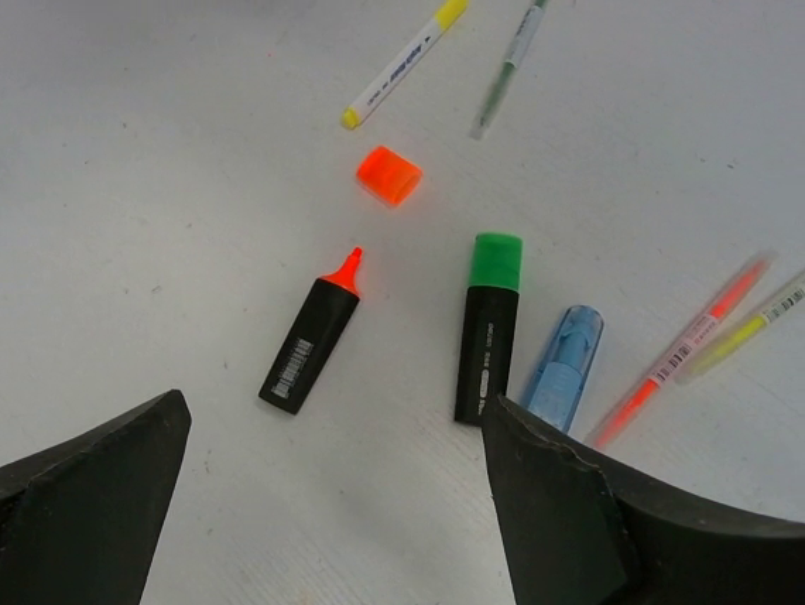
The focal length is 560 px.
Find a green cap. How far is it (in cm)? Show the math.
Position in the image: (499, 253)
Edges: (473, 258), (520, 264)
Apparent size = sqrt((520 - 473)**2 + (264 - 258)**2) = 47 px
True size ~ 2.5 cm
Depth = focal length * true size / apparent size = 560 * 2.5 / 47 = 29.8 cm
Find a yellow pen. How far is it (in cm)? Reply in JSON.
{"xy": [756, 318], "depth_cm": 28.6}
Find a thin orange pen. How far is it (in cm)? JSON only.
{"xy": [702, 328], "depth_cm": 28.4}
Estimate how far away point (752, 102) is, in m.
0.324
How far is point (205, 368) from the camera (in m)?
0.314
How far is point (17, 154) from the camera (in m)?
0.373
